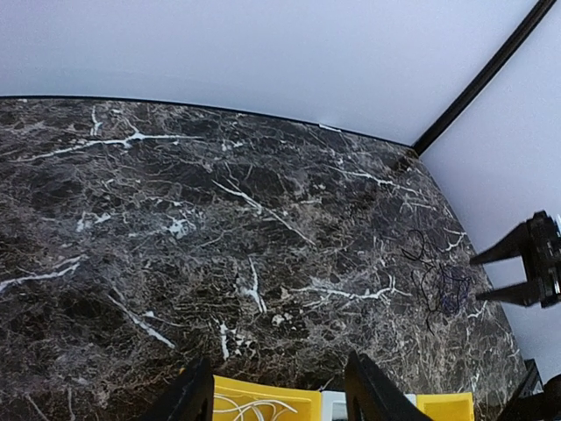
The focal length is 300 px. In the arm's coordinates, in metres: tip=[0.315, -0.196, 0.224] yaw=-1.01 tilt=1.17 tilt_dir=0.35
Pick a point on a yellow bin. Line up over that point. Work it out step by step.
Yellow bin: at (240, 392)
Going straight down, the gripper lands at: (182, 401)
Offset right in the image ≈ 0.032 m
Offset up in the image ≈ 0.006 m
Image right, in the arm's axes = (cos(yaw), sin(yaw)) = (cos(-1.01), sin(-1.01)) = (0.532, -0.847)
Image up, in the arm's axes = (-sin(yaw), cos(yaw)) = (0.847, 0.532)
Move = offset right * image right + offset up * image up = 0.032 * (0.532, -0.847) + 0.006 * (0.847, 0.532) = (0.022, -0.024) m
Goal = tip + move = (0.315, -0.196) + (0.022, -0.024) = (0.337, -0.220) m
Distance to move = sqrt(0.022^2 + (-0.024)^2) = 0.033 m
Lined up to begin with (within 0.02 m)? 0.033 >= 0.02, so no
